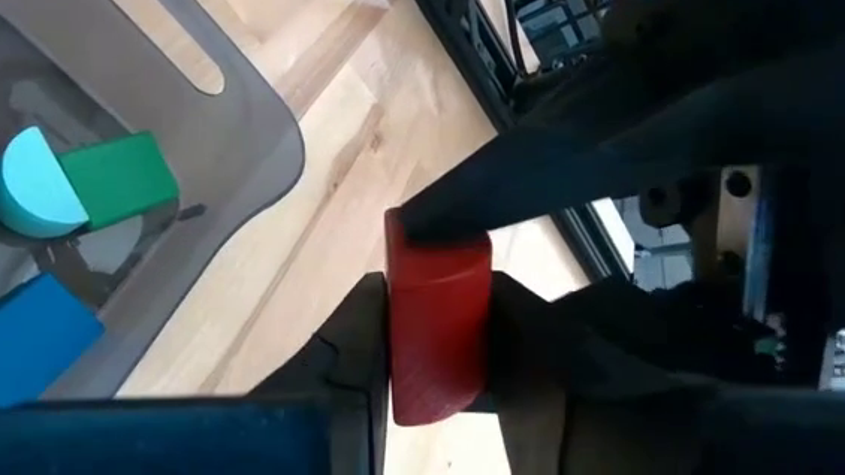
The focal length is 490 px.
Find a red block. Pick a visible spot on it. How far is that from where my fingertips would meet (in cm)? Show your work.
Where the fingertips would meet: pixel (430, 291), depth: about 10.9 cm
Red block: pixel (435, 317), depth: about 8.3 cm
Forward = object depth - fingertip depth = 8.3 - 10.9 = -2.6 cm
Right of the fingertips: about -0.2 cm
Down from the fingertips: about 0.0 cm
Straight-line distance = sqrt(forward^2 + right^2 + down^2) = sqrt((-2.6)^2 + (-0.2)^2 + 0.0^2) = 2.6 cm
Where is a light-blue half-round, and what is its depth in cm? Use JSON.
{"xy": [36, 182], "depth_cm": 15.8}
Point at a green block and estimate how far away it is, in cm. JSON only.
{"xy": [118, 175], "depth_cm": 18.7}
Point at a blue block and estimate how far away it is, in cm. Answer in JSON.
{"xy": [23, 341], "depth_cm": 15.4}
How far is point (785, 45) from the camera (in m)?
0.077
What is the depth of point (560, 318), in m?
0.079
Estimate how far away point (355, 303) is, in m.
0.086
